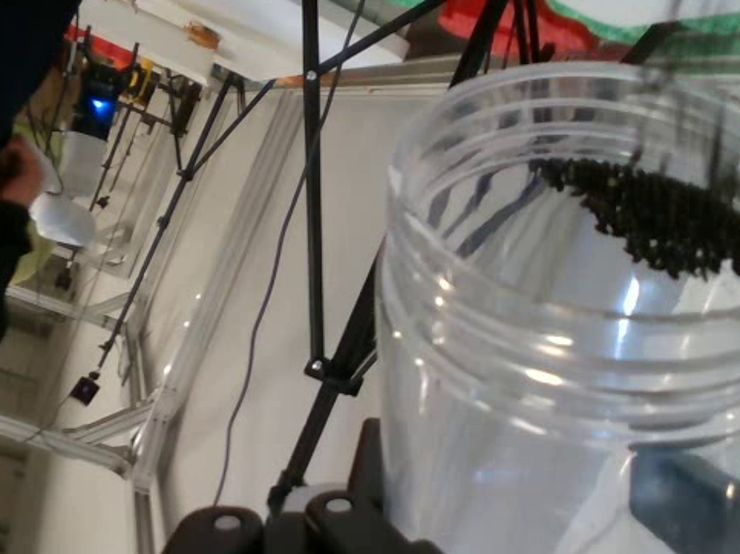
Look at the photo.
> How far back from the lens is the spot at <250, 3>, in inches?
56.7
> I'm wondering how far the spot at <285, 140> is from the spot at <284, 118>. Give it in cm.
10.0
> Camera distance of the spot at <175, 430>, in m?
3.435
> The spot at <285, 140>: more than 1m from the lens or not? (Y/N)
Y
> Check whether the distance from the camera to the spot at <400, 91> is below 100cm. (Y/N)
N
